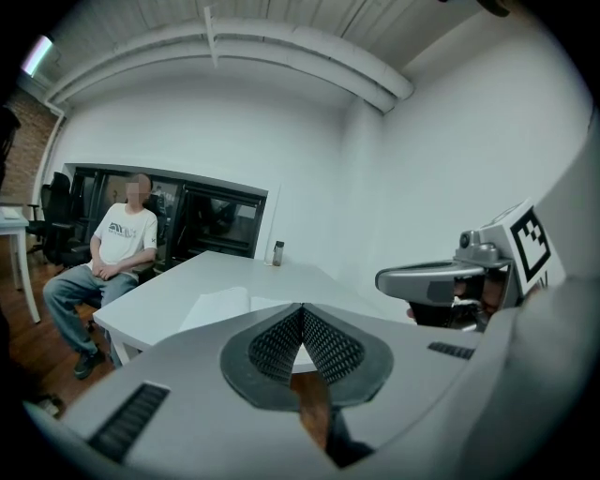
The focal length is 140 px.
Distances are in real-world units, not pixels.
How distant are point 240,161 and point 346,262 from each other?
1223 millimetres

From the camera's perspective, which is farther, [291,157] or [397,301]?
[291,157]

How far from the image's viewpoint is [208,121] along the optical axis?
97.9 centimetres

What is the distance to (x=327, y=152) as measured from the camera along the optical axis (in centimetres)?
132.6

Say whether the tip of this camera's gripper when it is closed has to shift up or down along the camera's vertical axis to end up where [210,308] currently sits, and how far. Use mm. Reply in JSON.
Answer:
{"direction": "down", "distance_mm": 173}

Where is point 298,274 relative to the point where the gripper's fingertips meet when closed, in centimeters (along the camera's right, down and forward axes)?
(-2.2, 21.3, 87.9)

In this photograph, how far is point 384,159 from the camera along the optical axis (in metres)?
1.027

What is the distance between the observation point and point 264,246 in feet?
3.916

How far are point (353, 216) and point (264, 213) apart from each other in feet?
2.376

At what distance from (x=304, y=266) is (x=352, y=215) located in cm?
61.2

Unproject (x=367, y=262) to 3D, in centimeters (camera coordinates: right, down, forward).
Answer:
(52.9, 20.1, 105.7)

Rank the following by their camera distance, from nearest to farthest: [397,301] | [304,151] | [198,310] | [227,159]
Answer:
[198,310], [397,301], [227,159], [304,151]

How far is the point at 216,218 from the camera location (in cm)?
140.3

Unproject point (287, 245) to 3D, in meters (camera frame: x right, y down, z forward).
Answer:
(-0.119, 0.075, 1.267)

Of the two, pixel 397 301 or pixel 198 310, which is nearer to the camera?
pixel 198 310

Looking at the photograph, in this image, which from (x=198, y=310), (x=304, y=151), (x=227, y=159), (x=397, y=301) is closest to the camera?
(x=198, y=310)

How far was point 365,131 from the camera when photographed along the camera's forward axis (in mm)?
1009

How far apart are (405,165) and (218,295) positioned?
52.96 inches

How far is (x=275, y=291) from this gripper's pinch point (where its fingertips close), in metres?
0.572

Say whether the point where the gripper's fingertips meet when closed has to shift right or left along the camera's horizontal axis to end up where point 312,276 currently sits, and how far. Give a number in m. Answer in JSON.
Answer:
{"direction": "right", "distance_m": 0.081}

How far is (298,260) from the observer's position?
1.300 meters

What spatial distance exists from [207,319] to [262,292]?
0.924 ft

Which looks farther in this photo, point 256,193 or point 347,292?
point 256,193

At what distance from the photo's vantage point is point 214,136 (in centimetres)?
101.5

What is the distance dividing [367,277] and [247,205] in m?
1.313

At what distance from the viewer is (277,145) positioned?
1.187m

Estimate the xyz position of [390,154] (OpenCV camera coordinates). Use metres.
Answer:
(0.749, -0.691, 0.966)
